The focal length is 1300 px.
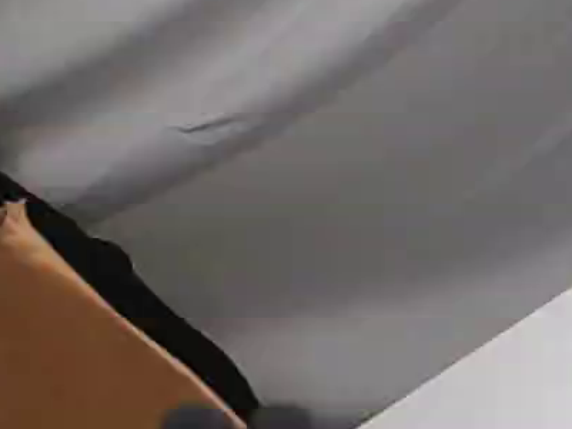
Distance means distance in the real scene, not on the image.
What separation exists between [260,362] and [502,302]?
16.7 cm

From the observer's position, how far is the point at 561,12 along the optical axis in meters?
0.814

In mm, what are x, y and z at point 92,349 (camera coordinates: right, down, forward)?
(-42, 29, 279)

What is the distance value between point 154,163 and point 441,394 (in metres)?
0.249

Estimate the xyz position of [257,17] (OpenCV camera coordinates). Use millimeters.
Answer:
(-18, -125, 819)

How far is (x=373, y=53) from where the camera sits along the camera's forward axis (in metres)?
0.818

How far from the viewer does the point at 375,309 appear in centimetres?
87.5

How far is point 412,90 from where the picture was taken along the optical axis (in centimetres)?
82.3

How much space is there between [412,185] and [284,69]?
4.42 inches

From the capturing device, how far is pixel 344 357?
2.851 ft

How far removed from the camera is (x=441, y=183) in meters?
0.838

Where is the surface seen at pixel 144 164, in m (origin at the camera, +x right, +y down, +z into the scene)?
(-0.093, -0.033, 0.849)

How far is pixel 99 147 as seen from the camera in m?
0.853

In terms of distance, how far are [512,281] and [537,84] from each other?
0.132 meters

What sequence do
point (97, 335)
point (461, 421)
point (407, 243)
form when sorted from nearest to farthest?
point (97, 335), point (461, 421), point (407, 243)

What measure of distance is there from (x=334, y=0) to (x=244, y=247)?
0.178 meters

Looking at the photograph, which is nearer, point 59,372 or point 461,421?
point 59,372

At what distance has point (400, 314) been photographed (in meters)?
0.871

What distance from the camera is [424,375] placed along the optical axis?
839 mm

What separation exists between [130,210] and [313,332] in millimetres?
149

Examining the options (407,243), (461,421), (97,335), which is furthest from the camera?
(407,243)

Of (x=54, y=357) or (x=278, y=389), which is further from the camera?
(x=278, y=389)
